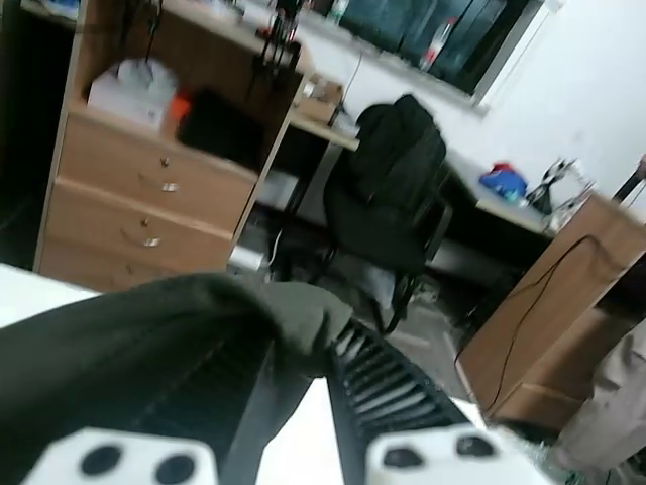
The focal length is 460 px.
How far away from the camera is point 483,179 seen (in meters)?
2.14

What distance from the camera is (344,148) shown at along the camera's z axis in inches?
71.00

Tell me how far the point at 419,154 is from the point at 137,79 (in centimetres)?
106.9

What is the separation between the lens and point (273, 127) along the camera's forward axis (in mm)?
1471

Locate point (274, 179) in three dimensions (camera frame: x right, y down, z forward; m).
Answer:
(-0.200, -0.260, 2.111)

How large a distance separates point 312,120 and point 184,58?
475 millimetres

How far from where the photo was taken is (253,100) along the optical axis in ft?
5.29

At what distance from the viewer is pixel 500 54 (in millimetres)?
2278

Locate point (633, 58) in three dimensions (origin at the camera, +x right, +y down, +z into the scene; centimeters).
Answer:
(156.8, -88.2, 226.7)

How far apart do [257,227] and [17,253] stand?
37.81 inches

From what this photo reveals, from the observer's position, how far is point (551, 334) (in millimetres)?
1649

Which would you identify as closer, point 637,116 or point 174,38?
point 174,38

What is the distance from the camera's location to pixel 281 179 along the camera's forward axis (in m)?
2.11

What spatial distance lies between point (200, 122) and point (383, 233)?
0.82 m

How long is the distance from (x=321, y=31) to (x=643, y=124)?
176.7 cm

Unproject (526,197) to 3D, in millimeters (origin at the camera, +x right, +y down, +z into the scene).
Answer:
(1027, -188, 2262)

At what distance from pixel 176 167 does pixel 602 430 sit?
5.139ft

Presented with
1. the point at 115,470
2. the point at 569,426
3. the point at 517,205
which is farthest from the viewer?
the point at 517,205

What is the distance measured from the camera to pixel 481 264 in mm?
2437

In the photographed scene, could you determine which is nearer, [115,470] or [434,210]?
[115,470]

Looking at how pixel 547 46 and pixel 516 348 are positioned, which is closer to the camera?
pixel 516 348

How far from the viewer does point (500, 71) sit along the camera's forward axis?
7.544 ft

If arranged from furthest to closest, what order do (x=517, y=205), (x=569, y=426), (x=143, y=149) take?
(x=517, y=205), (x=569, y=426), (x=143, y=149)
